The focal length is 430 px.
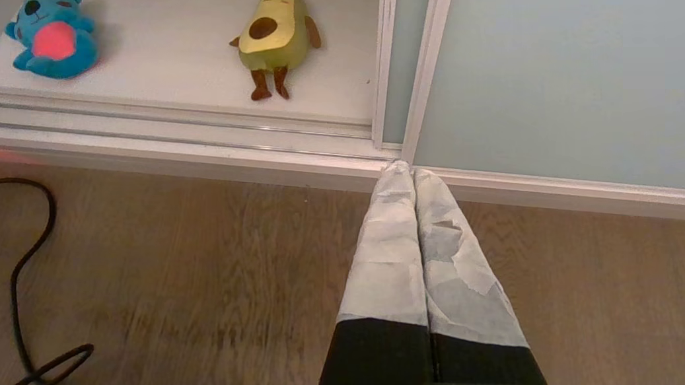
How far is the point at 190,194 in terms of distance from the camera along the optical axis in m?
0.79

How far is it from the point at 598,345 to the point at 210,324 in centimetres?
63.2

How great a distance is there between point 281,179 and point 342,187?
0.11 metres

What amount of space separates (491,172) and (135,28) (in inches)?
28.71

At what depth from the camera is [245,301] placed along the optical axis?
2.297 feet

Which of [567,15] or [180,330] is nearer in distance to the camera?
[567,15]

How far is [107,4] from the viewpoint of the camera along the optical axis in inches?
34.96

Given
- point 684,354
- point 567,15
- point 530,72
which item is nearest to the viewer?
point 567,15

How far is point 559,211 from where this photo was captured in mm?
766

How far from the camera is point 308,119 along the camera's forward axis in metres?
0.77

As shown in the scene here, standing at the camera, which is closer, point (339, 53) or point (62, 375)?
point (62, 375)

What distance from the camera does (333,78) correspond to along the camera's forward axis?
80.1 cm

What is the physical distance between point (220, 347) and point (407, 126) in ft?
1.46

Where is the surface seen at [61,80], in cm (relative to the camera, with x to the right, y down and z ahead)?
(-50.8, -20.3, 80.3)

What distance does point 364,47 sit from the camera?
83.2 cm

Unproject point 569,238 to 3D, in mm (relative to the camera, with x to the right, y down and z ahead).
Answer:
(412, 83, 742)

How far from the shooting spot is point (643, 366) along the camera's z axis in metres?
0.64

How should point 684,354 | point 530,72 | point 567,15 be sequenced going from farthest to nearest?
point 684,354 > point 530,72 > point 567,15

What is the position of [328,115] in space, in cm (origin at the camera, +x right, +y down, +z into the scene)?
(-2.4, -13.6, 76.6)

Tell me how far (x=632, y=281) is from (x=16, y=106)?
3.720 ft

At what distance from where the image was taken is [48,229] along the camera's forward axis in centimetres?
76.0

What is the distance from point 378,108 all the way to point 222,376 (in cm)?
47.1

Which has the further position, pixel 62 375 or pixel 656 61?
pixel 62 375
